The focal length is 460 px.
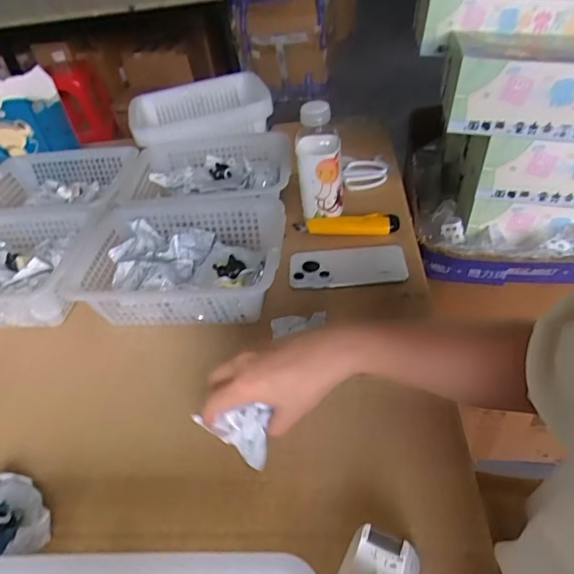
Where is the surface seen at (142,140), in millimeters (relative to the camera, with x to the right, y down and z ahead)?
(-276, -278, 872)

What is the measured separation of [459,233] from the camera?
72.2cm

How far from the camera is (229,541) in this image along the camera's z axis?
40.4 centimetres

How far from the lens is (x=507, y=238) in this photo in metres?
0.720

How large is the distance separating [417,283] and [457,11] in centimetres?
50.0

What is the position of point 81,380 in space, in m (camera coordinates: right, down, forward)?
(-0.251, 0.115, 0.559)

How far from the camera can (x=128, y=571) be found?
32.6cm

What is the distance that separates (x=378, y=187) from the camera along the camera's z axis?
804mm

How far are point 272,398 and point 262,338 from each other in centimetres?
19.6

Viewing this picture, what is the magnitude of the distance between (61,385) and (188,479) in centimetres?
22.1

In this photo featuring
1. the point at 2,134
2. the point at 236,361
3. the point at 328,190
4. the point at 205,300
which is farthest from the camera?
the point at 2,134

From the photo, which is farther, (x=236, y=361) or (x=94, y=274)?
(x=94, y=274)

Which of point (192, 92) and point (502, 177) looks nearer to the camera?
point (502, 177)

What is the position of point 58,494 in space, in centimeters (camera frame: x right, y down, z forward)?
(-22.6, 20.5, 45.3)

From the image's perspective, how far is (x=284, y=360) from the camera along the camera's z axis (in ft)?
1.265

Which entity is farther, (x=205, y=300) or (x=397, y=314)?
(x=397, y=314)

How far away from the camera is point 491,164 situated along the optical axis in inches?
26.06

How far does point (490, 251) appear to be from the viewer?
2.261 ft

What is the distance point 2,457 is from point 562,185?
79.0 cm

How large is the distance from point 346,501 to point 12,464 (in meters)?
0.350

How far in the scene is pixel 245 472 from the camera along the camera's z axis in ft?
1.449

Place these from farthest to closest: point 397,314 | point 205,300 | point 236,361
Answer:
point 397,314, point 205,300, point 236,361

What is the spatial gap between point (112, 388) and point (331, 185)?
0.412 meters
